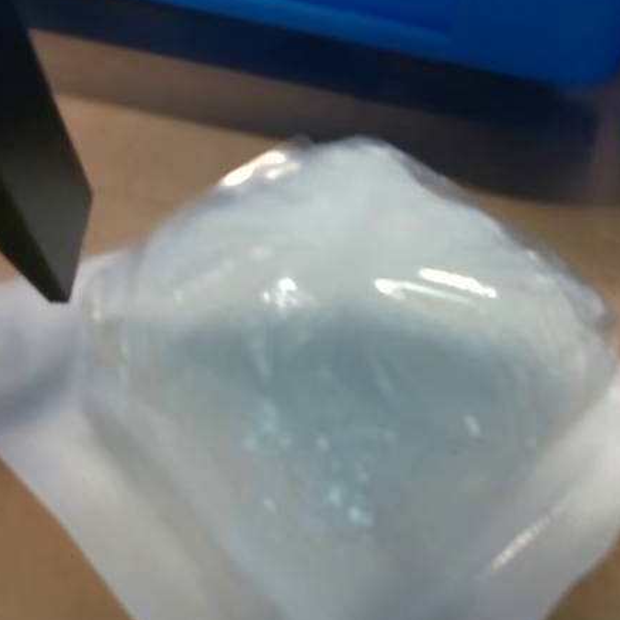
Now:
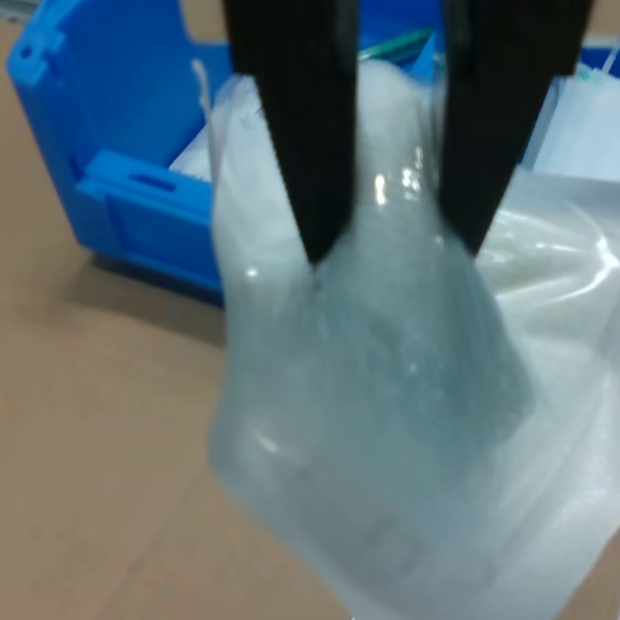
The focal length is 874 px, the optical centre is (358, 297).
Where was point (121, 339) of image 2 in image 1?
hidden
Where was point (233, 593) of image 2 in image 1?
out of view
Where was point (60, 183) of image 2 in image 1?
out of view
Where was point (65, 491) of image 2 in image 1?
out of view
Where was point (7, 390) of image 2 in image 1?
out of view
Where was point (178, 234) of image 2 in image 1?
out of view
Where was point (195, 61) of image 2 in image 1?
out of view
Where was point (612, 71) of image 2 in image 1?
out of view
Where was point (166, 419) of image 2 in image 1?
hidden
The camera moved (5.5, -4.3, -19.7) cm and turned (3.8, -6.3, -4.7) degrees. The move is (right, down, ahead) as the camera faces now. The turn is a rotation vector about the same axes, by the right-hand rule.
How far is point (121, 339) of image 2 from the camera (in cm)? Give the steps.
In image 1: hidden, so can't triangulate
Depth by eye ≈ 36.8 cm
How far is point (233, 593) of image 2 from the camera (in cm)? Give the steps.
In image 1: out of view, so can't triangulate
Depth by eye ≈ 28.7 cm
